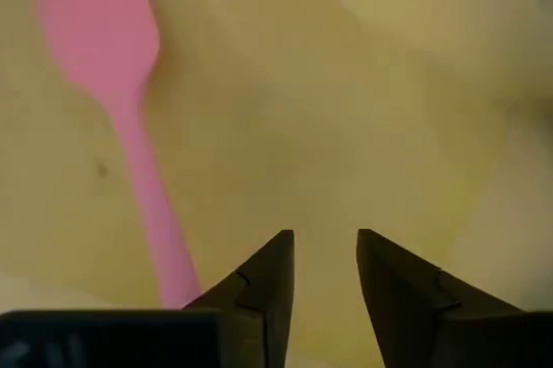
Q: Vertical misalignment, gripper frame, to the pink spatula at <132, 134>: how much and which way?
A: 1.0 in up
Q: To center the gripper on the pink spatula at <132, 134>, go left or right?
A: Left
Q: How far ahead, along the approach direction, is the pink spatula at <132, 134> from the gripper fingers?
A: 1.8 in
